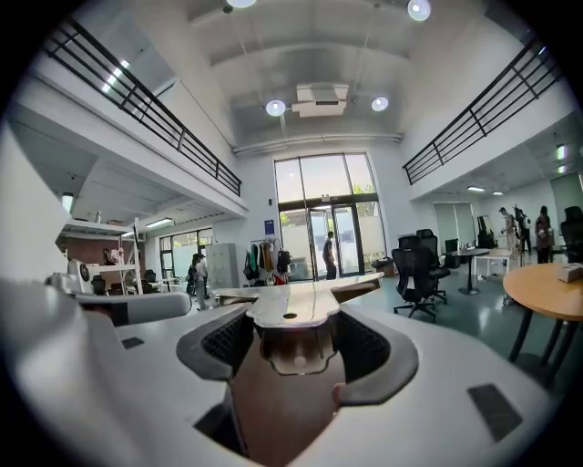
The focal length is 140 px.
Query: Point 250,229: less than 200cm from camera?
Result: no
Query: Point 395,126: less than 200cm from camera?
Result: no
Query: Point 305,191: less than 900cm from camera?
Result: yes
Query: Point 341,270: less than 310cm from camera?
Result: no
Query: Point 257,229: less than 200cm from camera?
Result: no
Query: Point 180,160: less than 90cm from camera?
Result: no
